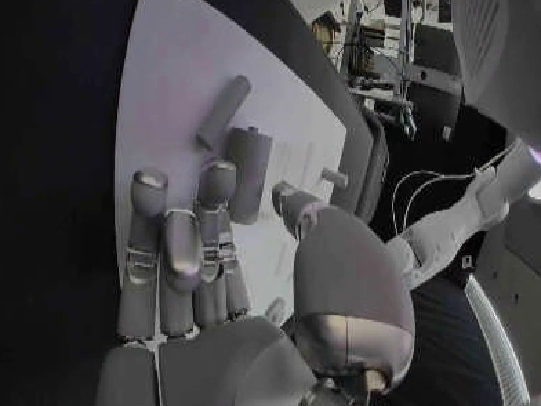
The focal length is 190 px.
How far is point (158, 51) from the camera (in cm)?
8.8
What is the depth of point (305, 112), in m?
0.213
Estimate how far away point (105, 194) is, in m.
0.094
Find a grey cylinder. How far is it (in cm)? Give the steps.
Pixel: (215, 122)
Endpoints: (203, 144), (245, 76)
Apparent size = √((245 - 203)² + (144 - 76)²) = 80 px
Real size ≈ 5.2 cm
Distance = focal length · real size / apparent size = 190 · 5.2 / 80 = 12.3 cm
